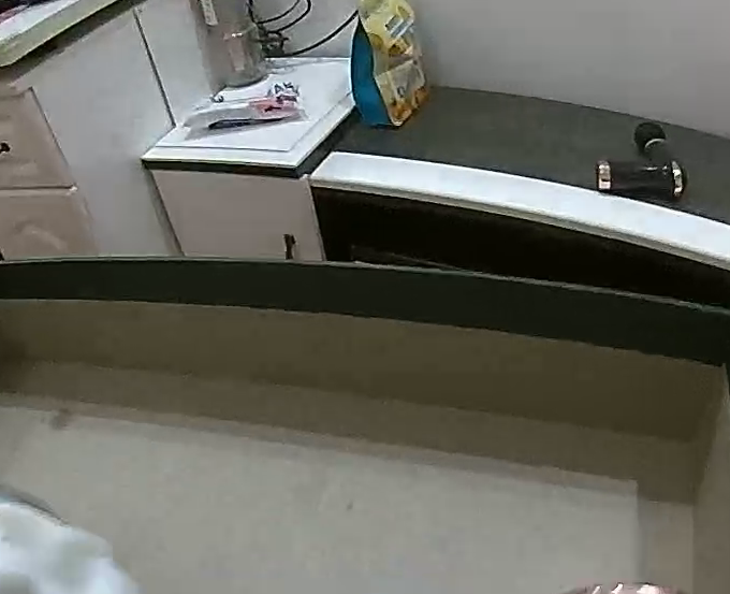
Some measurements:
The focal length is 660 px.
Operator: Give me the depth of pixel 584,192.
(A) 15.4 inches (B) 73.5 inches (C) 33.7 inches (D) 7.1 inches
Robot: (C) 33.7 inches
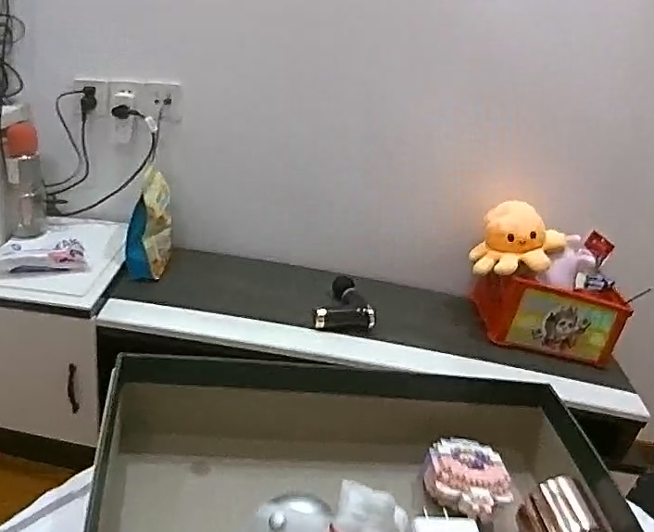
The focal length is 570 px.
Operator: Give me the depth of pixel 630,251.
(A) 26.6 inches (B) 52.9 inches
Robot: (B) 52.9 inches
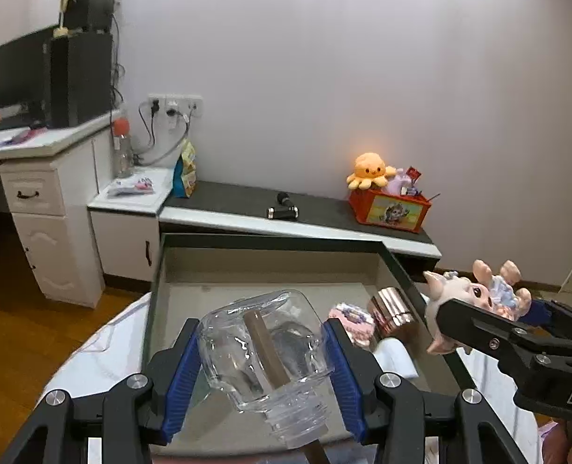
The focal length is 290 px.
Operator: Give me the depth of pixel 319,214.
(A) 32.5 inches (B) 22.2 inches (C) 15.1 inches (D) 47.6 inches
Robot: (D) 47.6 inches
